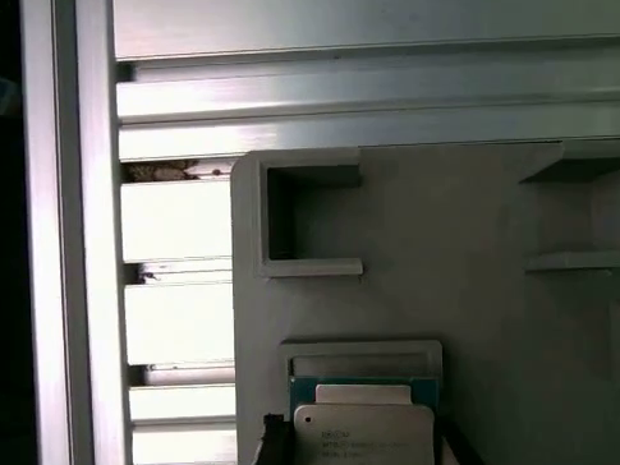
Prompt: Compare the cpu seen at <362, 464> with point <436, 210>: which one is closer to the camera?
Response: The cpu seen at <362, 464> is in front.

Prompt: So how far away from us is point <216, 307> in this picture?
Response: Somewhere near 19.6 centimeters.

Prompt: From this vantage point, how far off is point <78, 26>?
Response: Approximately 20.9 centimeters.

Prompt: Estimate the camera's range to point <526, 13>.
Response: Point <526, 13> sits about 19.6 centimeters away.

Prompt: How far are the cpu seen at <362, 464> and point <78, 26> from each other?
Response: I'd say 19.5 centimeters.

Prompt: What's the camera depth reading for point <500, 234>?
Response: 18.4 centimeters.

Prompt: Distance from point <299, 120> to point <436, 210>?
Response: 6.3 centimeters

